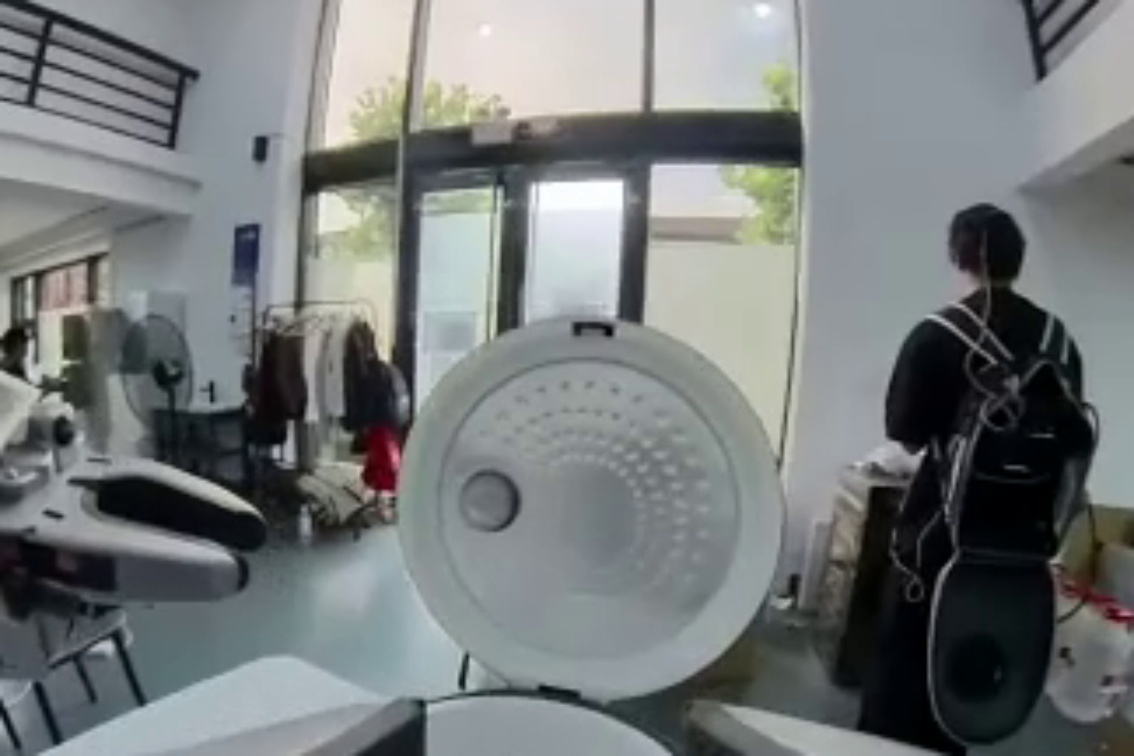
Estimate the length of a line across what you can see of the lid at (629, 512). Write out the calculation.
True span ≈ 26.6 cm
Endpoints: (405, 470), (780, 541)
Apparent span = √((780 − 405)² + (541 − 470)²) = 382 px
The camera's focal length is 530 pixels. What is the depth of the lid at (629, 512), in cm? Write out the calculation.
Distance = focal length × true span / apparent span = 530 × 26.6 / 382 = 36.9 cm
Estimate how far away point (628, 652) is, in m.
0.36
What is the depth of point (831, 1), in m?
2.26
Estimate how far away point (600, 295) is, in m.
3.17
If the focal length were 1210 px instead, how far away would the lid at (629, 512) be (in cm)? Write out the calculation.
Distance = focal length × true span / apparent span = 1210 × 26.6 / 382 = 84.3 cm
